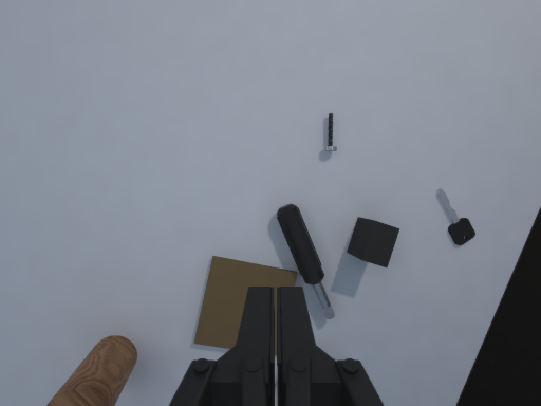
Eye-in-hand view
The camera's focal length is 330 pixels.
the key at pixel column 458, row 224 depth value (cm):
28.3
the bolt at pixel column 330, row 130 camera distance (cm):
26.1
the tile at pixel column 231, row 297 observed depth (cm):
25.6
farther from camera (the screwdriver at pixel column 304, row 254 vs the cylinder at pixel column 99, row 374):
screwdriver
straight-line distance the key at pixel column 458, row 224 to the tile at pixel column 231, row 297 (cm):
19.9
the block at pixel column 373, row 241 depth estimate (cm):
24.3
